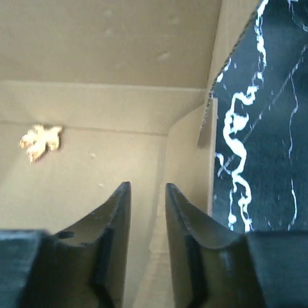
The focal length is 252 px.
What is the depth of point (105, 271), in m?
0.066
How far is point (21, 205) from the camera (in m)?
0.247
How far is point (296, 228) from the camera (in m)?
0.224
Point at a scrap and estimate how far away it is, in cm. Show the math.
Position in the image: (40, 141)
Endpoints: (23, 148), (62, 128)
Span in the image = sqrt((62 - 23)^2 + (148 - 128)^2) = 44 px
Real span ≈ 4.7 cm
Distance = focal length * real span / span in the image = 252 * 4.7 / 44 = 26.9 cm
